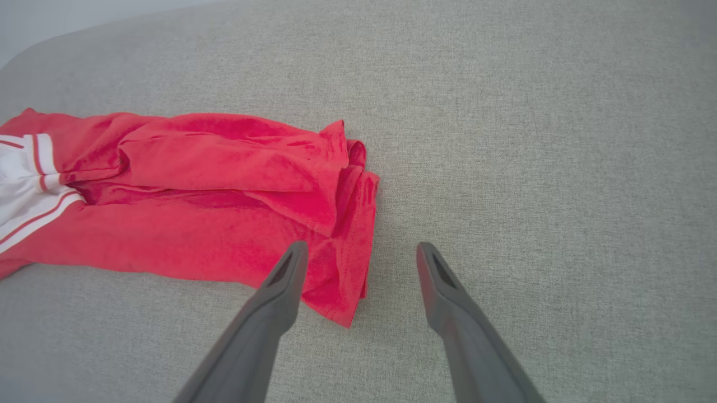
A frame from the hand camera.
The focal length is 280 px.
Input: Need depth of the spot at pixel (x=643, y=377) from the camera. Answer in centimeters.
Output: 14.8 cm
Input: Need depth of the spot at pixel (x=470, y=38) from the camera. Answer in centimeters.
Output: 25.3 cm
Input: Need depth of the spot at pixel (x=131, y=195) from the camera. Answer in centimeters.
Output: 23.7 cm
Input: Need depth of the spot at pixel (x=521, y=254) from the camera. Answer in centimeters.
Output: 18.0 cm
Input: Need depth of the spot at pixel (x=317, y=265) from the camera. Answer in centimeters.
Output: 17.8 cm
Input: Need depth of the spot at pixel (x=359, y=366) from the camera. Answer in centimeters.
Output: 17.8 cm
